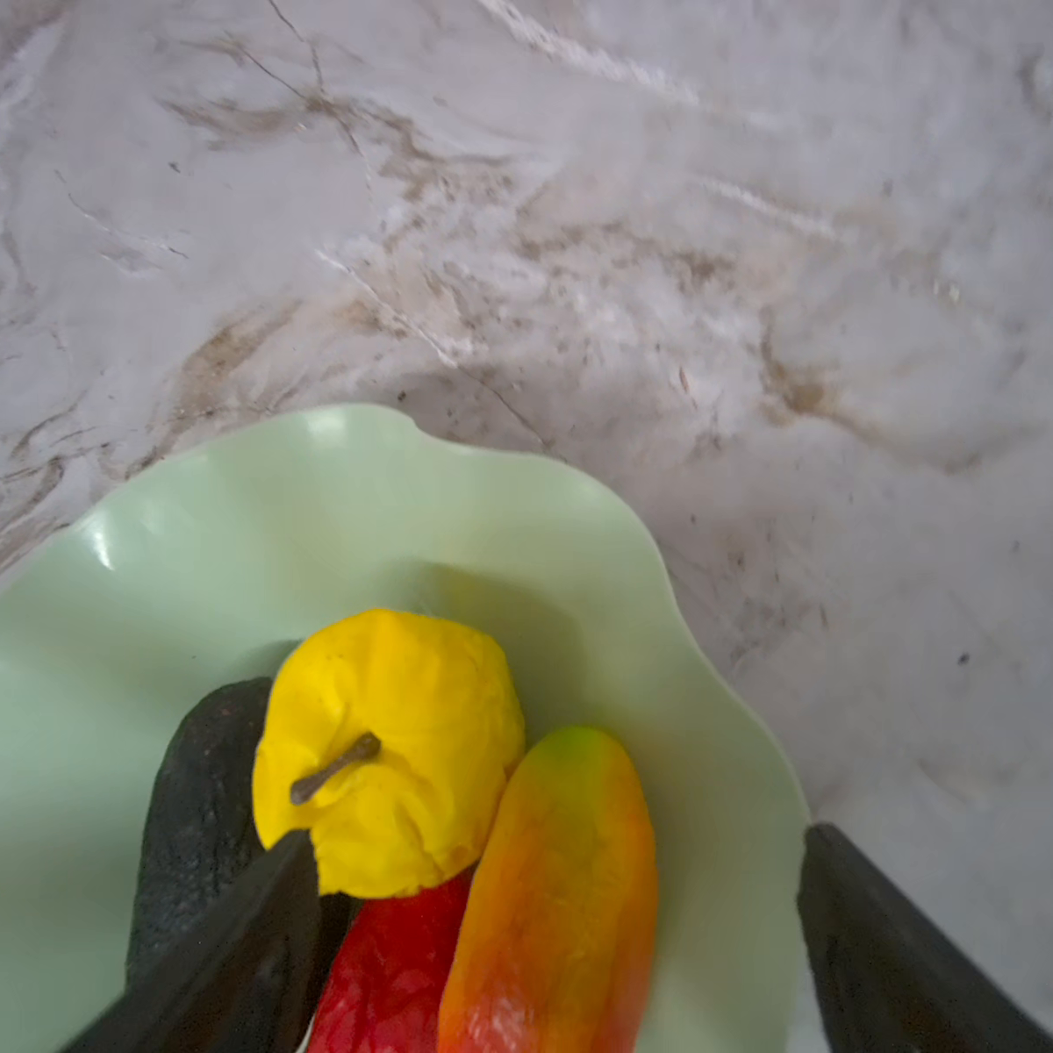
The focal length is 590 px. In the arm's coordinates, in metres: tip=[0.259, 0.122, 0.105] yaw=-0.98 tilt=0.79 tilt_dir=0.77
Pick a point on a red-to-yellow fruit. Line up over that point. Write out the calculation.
Red-to-yellow fruit: pixel (547, 989)
Spot straight below the gripper: (580, 826)
Offset right in the picture: about -0.006 m
Offset up in the picture: about -0.025 m
Picture right, in the arm's axes = (cos(yaw), sin(yaw)) = (cos(-0.98), sin(-0.98)) = (0.557, -0.830)
Picture up, in the arm's axes = (-sin(yaw), cos(yaw)) = (0.830, 0.557)
Move = offset right * picture right + offset up * picture up = -0.006 * (0.557, -0.830) + (-0.025) * (0.830, 0.557) = (-0.024, -0.009) m
Target = tip + move = (0.259, 0.122) + (-0.024, -0.009) = (0.235, 0.113) m
Distance to move = sqrt((-0.024)^2 + (-0.009)^2) = 0.026 m
Lined up to begin with (within 0.02 m)? 0.026 >= 0.02, so no
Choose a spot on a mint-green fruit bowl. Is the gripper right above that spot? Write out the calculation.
Mint-green fruit bowl: pixel (318, 517)
Spot straight below the gripper: (580, 826)
Offset right in the picture: about -0.076 m
Offset up in the picture: about 0.072 m
Picture right, in the arm's axes = (cos(yaw), sin(yaw)) = (cos(-0.98), sin(-0.98)) = (0.557, -0.830)
Picture up, in the arm's axes = (-sin(yaw), cos(yaw)) = (0.830, 0.557)
Move = offset right * picture right + offset up * picture up = -0.076 * (0.557, -0.830) + 0.072 * (0.830, 0.557) = (0.017, 0.103) m
Target = tip + move = (0.259, 0.122) + (0.017, 0.103) = (0.276, 0.225) m
Distance to move = sqrt(0.017^2 + 0.103^2) = 0.104 m
Lined up (within 0.02 m)? 0.104 >= 0.02, so no
